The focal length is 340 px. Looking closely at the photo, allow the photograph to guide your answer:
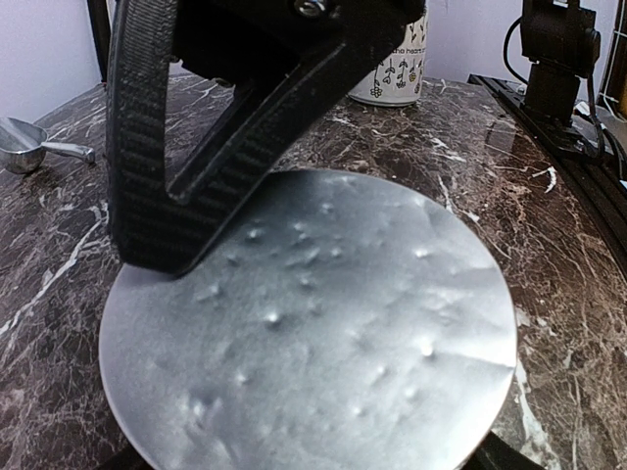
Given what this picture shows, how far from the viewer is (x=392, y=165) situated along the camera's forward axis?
0.230 metres

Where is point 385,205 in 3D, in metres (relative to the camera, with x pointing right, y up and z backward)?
(0.019, 0.007, -0.077)

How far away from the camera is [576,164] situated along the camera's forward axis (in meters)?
0.241

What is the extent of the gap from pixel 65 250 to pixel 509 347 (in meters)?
0.220

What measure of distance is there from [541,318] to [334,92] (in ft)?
0.445

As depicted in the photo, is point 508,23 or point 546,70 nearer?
point 546,70

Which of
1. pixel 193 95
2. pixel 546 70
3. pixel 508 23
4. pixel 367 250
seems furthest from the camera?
pixel 508 23

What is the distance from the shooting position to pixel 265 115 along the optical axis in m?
0.069

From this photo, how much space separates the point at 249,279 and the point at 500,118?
1.217ft

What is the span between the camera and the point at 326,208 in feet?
0.256

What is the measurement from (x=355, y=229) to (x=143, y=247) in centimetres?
4.5

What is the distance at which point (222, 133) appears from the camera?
82 millimetres

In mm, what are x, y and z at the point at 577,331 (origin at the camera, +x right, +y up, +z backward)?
(128, -45, -117)

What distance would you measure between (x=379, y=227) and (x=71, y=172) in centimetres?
29.5

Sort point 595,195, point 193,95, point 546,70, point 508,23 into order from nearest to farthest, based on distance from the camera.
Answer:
point 595,195 → point 546,70 → point 193,95 → point 508,23

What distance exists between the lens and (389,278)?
63 mm

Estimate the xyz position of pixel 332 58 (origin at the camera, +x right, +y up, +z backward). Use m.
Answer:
(0.006, 0.041, -0.069)

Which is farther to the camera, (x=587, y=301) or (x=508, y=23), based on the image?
(x=508, y=23)

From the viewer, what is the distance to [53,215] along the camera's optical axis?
7.84 inches

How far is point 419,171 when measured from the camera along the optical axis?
0.224 meters

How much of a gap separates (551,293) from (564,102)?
27.7 cm

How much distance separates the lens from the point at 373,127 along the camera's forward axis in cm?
28.4

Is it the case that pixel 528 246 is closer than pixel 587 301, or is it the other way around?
pixel 587 301
